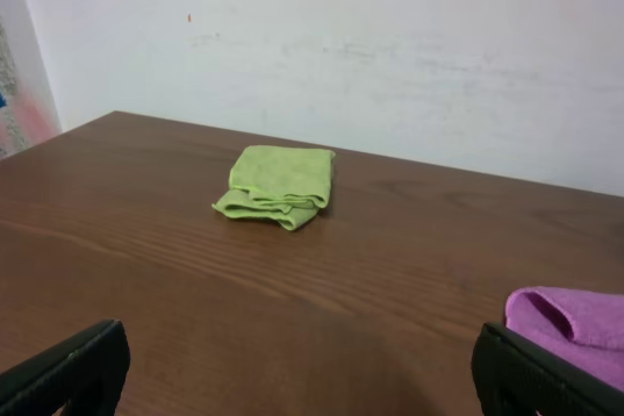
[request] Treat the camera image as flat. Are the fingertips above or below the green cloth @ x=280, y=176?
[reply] The fingertips appear below the green cloth @ x=280, y=176 in the camera image.
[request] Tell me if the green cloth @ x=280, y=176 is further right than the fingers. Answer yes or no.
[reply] no
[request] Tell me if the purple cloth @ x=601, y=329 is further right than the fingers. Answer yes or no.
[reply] yes
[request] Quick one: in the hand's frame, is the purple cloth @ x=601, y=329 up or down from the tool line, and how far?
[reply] The gripper should go 15.2 cm down.
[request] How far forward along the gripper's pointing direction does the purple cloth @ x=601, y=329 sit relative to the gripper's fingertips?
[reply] Still 16.0 cm.
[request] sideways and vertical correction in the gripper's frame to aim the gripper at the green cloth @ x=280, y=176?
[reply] Move the gripper 2.2 cm left and 9.3 cm down.
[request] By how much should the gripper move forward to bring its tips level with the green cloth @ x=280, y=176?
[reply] 35.1 cm from the fingertips.
